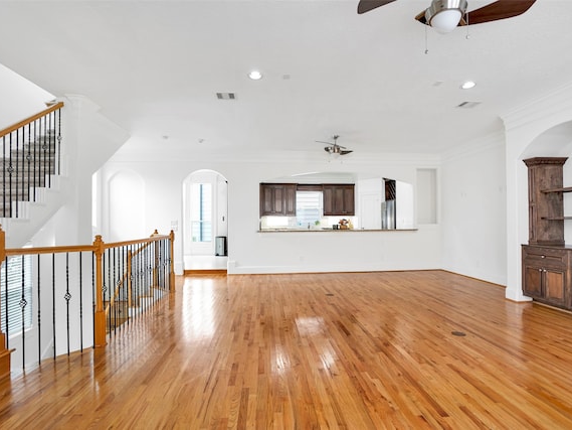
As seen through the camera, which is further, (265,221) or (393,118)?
(265,221)

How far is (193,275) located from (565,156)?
24.8 ft

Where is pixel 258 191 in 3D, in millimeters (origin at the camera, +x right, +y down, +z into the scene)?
(-670, -574, 7908)

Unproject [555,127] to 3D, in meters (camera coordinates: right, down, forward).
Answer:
(3.72, -1.21, 4.34)

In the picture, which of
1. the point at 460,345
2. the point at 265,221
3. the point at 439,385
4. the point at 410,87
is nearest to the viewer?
the point at 439,385

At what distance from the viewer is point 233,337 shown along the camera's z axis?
3579mm

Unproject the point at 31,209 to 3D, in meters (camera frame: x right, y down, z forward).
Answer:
(-2.98, -0.06, 3.79)

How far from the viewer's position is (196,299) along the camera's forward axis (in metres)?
5.37

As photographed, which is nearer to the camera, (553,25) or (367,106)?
(553,25)

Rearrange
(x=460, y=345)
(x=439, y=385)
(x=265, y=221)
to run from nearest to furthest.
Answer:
(x=439, y=385), (x=460, y=345), (x=265, y=221)

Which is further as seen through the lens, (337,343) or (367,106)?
(367,106)

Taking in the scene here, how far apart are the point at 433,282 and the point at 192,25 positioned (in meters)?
6.17

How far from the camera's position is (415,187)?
27.3 feet

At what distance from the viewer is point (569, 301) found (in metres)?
4.19

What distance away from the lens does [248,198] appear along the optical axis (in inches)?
309

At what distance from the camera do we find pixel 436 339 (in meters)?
3.41

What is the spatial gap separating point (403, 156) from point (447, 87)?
4214mm

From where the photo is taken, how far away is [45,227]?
237 inches

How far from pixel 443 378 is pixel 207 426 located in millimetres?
1875

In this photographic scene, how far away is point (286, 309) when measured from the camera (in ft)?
15.4

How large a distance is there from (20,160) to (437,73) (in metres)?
5.86

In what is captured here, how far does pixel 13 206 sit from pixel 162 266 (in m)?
2.59

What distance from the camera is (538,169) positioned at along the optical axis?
191 inches
